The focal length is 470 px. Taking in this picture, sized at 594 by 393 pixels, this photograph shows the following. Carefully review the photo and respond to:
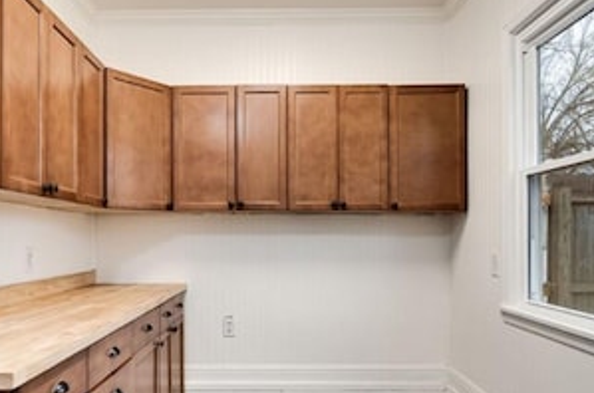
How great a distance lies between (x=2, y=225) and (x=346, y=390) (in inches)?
91.2

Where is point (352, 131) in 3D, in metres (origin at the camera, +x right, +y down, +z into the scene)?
(0.33, -0.39, 3.05)

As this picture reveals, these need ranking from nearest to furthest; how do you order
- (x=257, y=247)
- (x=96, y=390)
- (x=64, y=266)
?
1. (x=96, y=390)
2. (x=64, y=266)
3. (x=257, y=247)

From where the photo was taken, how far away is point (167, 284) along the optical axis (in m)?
3.03

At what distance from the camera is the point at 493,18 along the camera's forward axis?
2.77 meters

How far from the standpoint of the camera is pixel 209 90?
9.93 feet

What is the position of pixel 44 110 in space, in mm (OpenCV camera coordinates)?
(-1078, -355, 1933)

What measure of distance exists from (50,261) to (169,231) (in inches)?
32.5

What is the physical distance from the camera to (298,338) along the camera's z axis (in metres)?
3.15

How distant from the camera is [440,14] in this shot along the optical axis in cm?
339

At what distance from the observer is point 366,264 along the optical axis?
324 cm

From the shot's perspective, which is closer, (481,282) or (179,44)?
(481,282)

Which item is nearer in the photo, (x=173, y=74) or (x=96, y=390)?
(x=96, y=390)

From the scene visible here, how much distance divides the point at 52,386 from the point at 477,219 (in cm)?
245

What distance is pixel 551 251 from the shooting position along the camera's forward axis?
2.30 m

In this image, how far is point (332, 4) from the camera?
327cm

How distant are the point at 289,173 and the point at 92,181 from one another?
118 cm

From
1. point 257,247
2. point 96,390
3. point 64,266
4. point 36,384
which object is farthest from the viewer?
point 257,247

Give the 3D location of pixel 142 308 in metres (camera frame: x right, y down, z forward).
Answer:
(-0.73, 0.53, 2.07)

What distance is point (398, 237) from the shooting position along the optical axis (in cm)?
327

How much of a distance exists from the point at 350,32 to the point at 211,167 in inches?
53.9

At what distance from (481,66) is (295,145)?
1186 mm

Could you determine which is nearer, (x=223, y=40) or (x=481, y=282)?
(x=481, y=282)
